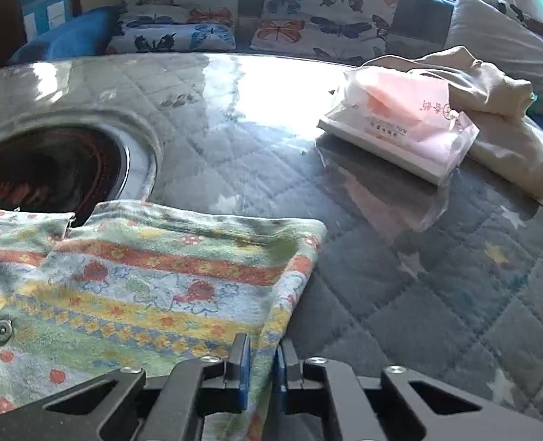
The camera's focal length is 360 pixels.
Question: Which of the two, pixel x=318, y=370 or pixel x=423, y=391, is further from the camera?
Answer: pixel x=318, y=370

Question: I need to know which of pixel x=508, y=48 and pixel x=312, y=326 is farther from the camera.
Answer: pixel x=508, y=48

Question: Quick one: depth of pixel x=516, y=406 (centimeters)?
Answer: 16

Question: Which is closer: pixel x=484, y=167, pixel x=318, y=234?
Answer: pixel x=318, y=234

